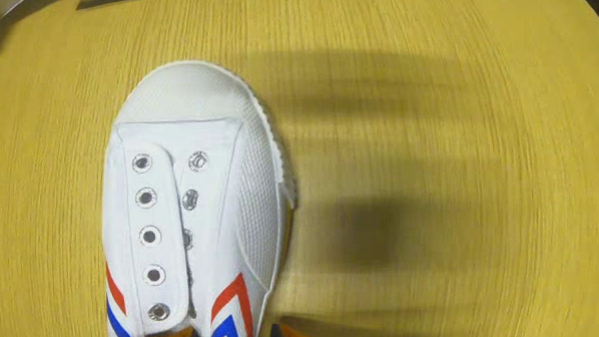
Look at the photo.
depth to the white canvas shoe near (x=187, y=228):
12 cm.
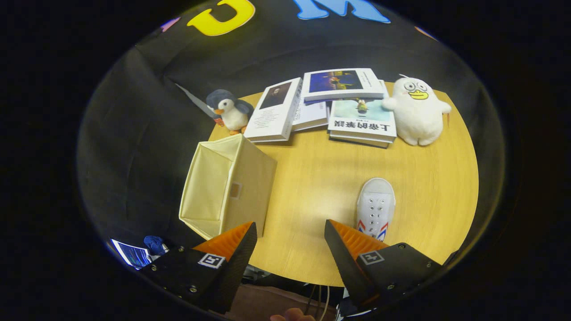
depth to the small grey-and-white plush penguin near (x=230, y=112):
46 cm.
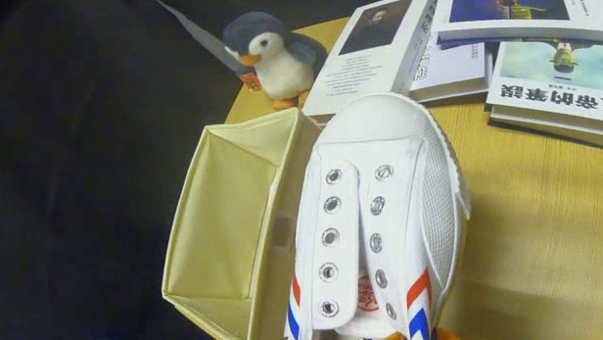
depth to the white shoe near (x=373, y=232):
13 cm.
